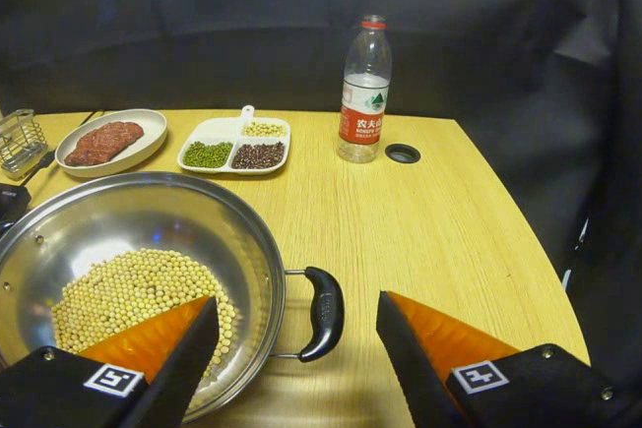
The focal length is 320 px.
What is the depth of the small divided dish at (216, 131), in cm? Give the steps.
Actual size ≈ 15.9 cm
Edge pixels: (186, 140), (289, 140)
Apparent size = 289 - 186 = 103 px
Distance = focal length * actual size / apparent size = 320 * 15.9 / 103 = 49.4 cm
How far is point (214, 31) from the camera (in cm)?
49.7
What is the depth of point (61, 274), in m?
0.231
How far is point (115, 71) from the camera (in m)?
0.552
